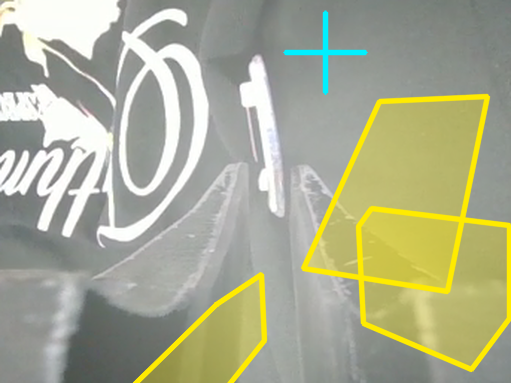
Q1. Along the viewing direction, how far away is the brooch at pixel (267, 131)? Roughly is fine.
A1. 6 inches.

